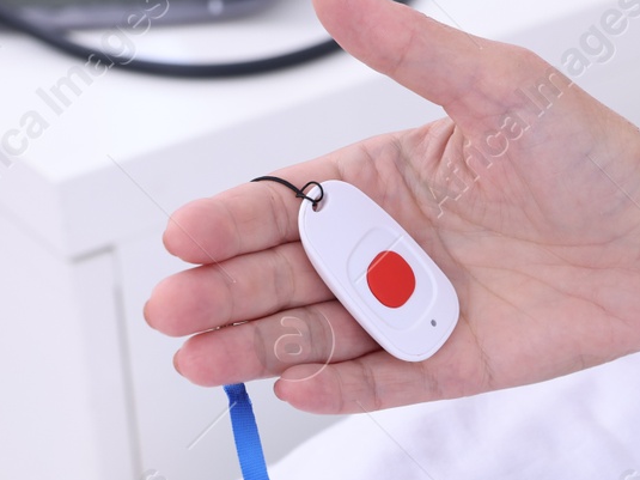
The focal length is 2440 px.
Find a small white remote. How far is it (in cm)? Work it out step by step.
Location: (379, 272)
Opposite edges: (304, 198), (440, 347)
Apparent size = √((440 − 304)² + (347 − 198)²) = 202 px
Physical size ≈ 5.7 cm
Depth = focal length × physical size ÷ apparent size = 2440 × 5.7 ÷ 202 = 68.9 cm
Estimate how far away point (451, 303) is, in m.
0.701
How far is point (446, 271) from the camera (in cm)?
71.8
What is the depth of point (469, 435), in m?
0.732
